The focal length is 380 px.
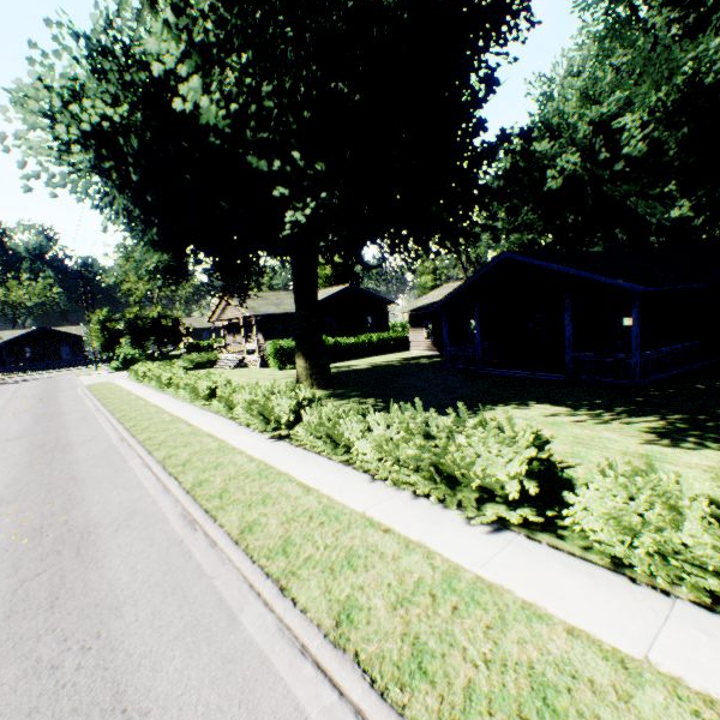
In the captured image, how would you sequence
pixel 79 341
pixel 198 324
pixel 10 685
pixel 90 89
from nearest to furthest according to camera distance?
1. pixel 10 685
2. pixel 90 89
3. pixel 79 341
4. pixel 198 324

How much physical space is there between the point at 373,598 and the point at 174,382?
772 inches

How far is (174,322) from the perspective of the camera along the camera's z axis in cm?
4651

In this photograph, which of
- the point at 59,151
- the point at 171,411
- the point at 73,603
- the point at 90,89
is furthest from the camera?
the point at 171,411

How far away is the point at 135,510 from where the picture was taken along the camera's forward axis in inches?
301

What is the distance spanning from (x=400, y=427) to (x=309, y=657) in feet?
14.3

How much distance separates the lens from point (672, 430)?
956cm

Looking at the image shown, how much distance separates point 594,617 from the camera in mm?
4048

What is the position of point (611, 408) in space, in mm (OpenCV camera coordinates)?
(7654, 1503, 11837)

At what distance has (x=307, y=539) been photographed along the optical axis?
592cm

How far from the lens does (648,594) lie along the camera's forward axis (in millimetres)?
4299

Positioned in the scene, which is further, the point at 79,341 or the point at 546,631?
the point at 79,341

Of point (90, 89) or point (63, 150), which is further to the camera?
point (63, 150)

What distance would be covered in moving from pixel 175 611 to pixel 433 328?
2810 centimetres

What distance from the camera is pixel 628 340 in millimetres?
28031

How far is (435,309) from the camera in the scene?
75.0ft

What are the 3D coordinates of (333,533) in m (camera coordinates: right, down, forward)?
(-0.43, 2.74, 6.03)

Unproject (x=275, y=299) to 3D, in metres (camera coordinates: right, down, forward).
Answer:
(-7.92, -5.58, 35.66)

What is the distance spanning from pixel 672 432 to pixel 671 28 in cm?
2863

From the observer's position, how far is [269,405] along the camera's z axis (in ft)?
39.2

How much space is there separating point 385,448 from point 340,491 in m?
1.23

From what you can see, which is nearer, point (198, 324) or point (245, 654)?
point (245, 654)

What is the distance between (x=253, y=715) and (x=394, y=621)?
1573 mm
